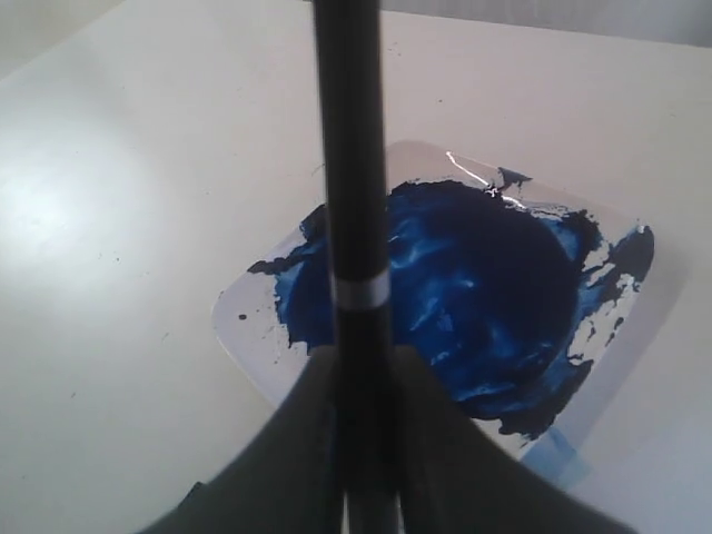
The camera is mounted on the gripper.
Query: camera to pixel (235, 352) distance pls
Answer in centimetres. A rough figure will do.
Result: 38 centimetres
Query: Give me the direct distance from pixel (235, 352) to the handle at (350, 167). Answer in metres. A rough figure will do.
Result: 0.33 metres
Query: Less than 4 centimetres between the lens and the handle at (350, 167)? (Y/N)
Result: N
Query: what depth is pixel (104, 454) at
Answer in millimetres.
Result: 365 millimetres
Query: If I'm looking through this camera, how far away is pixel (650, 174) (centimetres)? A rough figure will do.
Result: 40 centimetres
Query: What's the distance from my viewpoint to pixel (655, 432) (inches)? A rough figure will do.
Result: 11 inches
